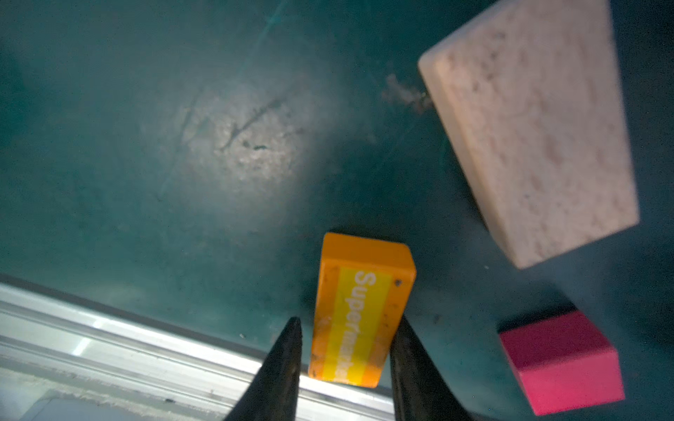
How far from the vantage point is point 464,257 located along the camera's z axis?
0.083m

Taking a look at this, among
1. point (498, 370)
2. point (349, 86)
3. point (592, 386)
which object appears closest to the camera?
point (349, 86)

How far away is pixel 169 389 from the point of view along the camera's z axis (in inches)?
5.28

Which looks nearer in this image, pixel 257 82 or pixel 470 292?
pixel 257 82

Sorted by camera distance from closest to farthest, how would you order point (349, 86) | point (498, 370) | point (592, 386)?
point (349, 86)
point (592, 386)
point (498, 370)

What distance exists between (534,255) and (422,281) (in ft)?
0.120

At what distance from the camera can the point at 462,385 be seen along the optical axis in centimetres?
11.5

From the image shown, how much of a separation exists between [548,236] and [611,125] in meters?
0.027

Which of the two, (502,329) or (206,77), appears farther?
(502,329)

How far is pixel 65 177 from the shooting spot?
0.263ft

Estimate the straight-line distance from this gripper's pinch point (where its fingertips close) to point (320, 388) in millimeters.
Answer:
56

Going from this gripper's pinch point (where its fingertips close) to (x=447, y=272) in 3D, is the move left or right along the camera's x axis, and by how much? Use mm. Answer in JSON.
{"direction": "right", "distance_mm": 41}

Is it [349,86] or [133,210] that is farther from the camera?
[133,210]

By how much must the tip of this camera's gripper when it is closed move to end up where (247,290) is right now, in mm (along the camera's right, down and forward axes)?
(-36, -13, 3)

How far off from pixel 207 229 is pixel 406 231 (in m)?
0.070

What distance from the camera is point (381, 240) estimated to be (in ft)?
0.261

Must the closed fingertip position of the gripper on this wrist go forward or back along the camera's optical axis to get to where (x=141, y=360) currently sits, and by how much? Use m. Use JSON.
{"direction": "forward", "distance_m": 0.028}

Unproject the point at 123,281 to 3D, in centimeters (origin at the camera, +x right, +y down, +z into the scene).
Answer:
(-9.1, 3.5, 10.0)

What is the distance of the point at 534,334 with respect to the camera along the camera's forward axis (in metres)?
0.090

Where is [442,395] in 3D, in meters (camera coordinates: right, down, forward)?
(0.026, 0.047, 0.059)

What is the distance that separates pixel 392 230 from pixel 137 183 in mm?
87

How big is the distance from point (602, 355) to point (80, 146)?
18.2cm

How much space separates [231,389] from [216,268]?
0.273 feet

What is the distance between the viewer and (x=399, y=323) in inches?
3.30

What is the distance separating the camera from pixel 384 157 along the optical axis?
0.070 meters

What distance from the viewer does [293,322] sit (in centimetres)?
8.6

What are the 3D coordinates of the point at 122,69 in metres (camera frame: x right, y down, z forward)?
(-0.060, -0.032, 0.065)
